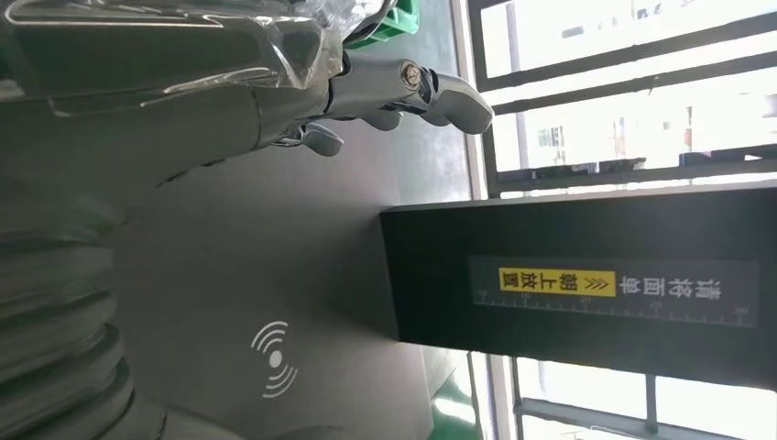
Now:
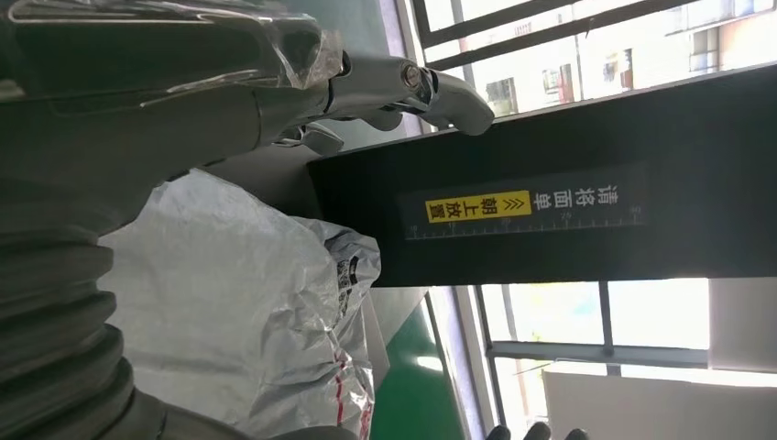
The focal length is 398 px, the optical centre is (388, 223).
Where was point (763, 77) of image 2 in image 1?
out of view
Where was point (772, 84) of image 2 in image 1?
out of view
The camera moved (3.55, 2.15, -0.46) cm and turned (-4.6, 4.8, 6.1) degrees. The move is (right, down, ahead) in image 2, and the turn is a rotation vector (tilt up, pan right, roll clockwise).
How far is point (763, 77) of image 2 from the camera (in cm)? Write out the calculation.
Match in image 1: out of view, so can't triangulate
Estimated depth ≈ 23.8 cm
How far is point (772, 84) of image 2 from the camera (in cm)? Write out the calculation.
Match in image 1: out of view, so can't triangulate
Estimated depth ≈ 23.7 cm
